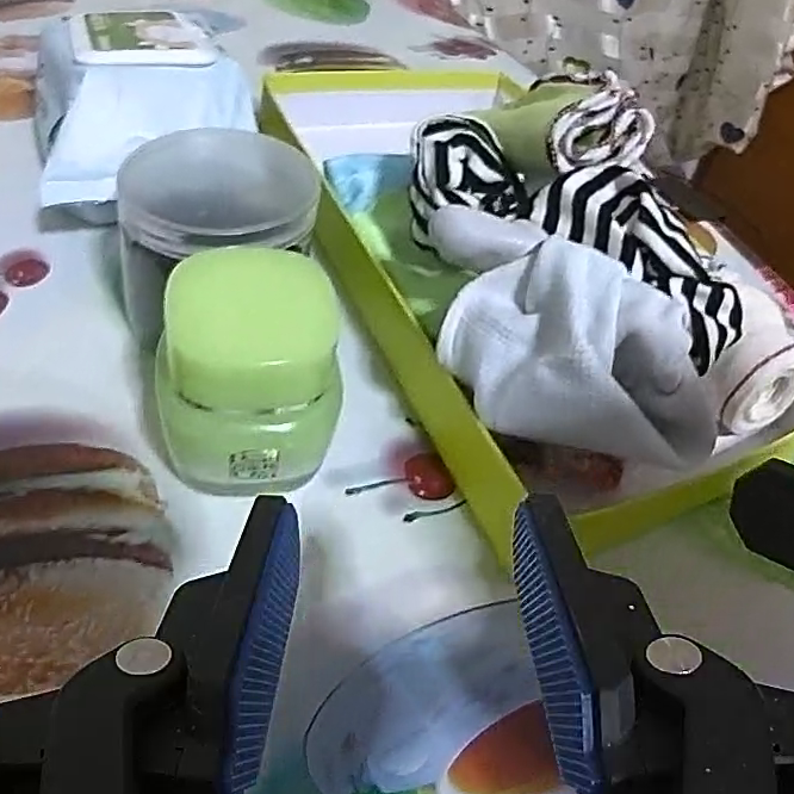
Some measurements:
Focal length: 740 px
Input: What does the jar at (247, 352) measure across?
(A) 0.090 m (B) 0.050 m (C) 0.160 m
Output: (B) 0.050 m
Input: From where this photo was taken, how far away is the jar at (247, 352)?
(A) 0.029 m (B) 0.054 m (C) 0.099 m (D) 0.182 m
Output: (D) 0.182 m
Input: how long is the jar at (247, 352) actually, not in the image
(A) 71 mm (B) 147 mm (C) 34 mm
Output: (A) 71 mm
